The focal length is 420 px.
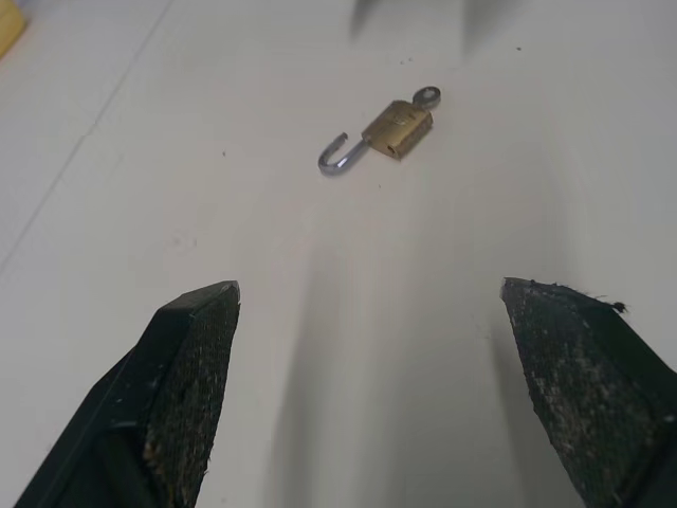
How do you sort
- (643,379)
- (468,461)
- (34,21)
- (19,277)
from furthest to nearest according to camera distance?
(34,21), (19,277), (468,461), (643,379)

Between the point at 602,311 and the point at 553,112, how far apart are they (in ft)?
0.382

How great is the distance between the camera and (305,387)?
0.480 ft

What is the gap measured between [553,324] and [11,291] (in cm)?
29.2

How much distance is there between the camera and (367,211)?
173mm

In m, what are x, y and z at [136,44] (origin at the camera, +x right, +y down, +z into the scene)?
(-0.168, -0.177, 0.343)

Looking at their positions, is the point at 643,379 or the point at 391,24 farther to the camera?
the point at 391,24

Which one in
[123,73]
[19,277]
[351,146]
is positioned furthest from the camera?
[123,73]

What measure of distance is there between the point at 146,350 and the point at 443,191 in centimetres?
12.8

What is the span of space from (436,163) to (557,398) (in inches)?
4.52

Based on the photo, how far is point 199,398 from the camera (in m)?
0.074

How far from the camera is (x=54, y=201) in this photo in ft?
0.905

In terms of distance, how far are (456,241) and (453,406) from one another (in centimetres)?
5.8

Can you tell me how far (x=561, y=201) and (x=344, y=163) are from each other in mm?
92

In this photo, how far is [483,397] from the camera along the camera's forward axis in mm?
121

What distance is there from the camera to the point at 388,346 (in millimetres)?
142

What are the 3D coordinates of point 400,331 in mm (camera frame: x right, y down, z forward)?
(21, 26, 143)

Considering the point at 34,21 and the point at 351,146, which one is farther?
the point at 34,21

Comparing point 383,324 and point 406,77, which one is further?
point 406,77

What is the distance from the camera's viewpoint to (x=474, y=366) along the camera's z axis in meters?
0.128

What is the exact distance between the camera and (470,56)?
0.192 metres

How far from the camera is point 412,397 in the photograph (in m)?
0.131

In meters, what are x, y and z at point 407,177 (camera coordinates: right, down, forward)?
(0.029, -0.033, 0.174)
